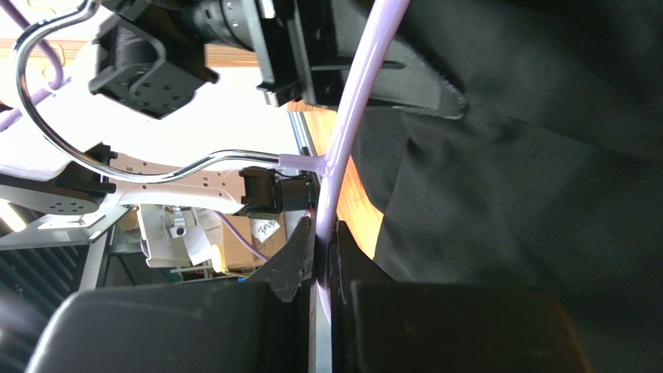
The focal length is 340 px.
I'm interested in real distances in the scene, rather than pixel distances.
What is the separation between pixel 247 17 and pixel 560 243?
183 millimetres

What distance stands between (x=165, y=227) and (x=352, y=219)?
2.687ft

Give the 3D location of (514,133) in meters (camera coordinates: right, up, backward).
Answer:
(0.086, 0.024, -0.152)

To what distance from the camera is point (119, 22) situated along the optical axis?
0.216 metres

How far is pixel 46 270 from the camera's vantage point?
3609 millimetres

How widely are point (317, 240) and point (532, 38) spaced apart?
0.117 m

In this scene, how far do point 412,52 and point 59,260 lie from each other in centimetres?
489.3

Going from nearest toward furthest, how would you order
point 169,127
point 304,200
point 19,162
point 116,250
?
1. point 19,162
2. point 304,200
3. point 169,127
4. point 116,250

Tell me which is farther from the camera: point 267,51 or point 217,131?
point 217,131

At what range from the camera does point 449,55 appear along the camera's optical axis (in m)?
0.160

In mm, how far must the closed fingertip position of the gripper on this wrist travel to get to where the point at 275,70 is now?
93

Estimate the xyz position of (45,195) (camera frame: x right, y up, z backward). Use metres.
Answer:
(-0.315, -0.011, -0.369)

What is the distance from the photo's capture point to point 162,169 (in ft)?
1.555

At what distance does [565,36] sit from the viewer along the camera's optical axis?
12.3 cm

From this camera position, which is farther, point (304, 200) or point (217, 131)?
point (217, 131)

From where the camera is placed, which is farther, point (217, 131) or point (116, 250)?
point (116, 250)

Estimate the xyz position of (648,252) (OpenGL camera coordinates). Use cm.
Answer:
(10.9, -2.3, -11.2)

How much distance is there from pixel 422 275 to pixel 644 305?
12.5 cm

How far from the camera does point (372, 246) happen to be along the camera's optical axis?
0.398 metres

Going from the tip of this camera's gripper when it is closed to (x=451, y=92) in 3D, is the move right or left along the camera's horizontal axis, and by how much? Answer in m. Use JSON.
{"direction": "right", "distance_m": 0.060}

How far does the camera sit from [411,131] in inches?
8.88

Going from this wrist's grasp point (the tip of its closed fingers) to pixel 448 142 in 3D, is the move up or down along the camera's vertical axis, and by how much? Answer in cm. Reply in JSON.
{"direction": "up", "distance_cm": 4.2}

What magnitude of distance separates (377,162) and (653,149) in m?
0.174

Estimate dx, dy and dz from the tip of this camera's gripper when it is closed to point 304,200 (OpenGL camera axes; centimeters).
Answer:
(-4.1, -1.0, -46.9)

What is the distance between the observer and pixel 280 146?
965mm

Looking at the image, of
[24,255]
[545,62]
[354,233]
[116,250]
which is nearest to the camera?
[545,62]

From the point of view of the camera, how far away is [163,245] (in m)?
1.000
